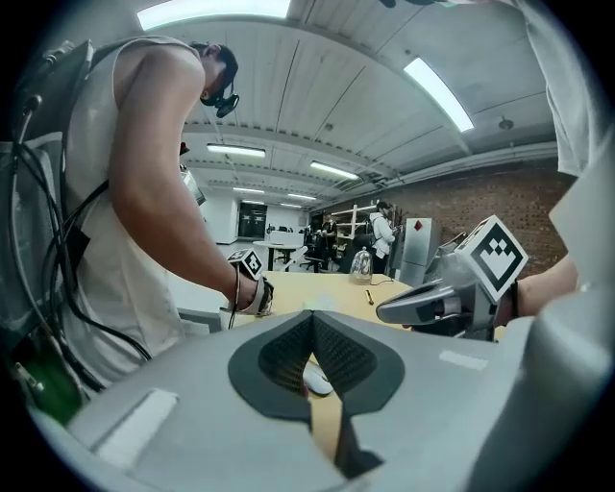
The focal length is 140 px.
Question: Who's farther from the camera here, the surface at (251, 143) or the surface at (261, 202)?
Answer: The surface at (261, 202).

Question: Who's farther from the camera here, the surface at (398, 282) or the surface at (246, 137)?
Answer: The surface at (246, 137).

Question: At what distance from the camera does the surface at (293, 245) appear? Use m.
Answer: 2.78 m.

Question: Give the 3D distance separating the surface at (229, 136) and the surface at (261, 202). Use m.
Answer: 3.23 m.

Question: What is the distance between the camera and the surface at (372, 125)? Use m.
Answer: 1.87 m.

